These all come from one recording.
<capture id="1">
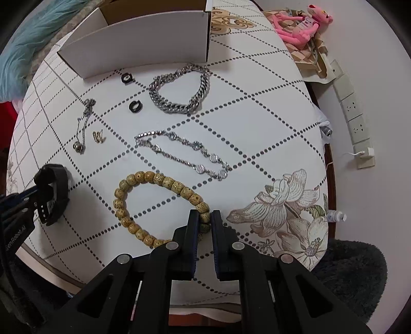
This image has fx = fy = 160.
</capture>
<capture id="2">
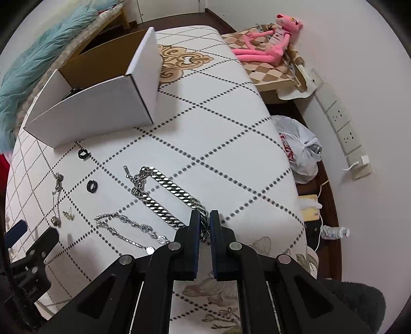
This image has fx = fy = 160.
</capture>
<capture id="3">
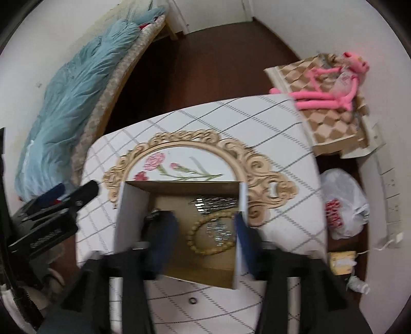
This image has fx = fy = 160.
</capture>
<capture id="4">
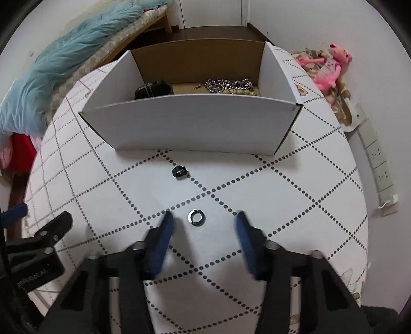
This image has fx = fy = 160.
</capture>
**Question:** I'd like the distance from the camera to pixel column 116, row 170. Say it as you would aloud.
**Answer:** one hundred fifty-six millimetres

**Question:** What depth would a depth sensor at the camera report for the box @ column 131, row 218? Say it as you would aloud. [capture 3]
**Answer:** two hundred twenty-nine millimetres

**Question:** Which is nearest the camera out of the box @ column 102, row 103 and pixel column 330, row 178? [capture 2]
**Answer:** the box @ column 102, row 103

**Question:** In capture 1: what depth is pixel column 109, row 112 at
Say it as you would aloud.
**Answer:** one hundred thirty-nine millimetres

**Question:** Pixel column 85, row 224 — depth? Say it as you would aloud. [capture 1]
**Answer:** one hundred twenty-five millimetres

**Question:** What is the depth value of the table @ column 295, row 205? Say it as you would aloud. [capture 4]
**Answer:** one hundred twenty-six millimetres

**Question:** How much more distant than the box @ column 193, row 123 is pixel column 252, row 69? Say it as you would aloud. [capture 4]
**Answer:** fifty millimetres

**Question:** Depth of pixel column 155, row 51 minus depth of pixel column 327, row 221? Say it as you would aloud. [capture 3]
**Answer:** one thousand ninety-two millimetres

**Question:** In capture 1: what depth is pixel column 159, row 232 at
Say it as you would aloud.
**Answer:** one hundred twenty-six millimetres

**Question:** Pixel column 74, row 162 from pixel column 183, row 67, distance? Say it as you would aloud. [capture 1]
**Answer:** one hundred sixty-one millimetres

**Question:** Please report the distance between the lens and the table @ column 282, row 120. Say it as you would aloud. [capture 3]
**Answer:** two hundred fifty millimetres

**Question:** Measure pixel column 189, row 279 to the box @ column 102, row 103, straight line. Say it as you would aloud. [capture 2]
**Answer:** one hundred fifty millimetres

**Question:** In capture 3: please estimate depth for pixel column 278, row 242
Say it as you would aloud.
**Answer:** one hundred ninety-four millimetres

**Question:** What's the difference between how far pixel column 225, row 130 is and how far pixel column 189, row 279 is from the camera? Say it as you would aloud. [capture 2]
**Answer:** ninety millimetres

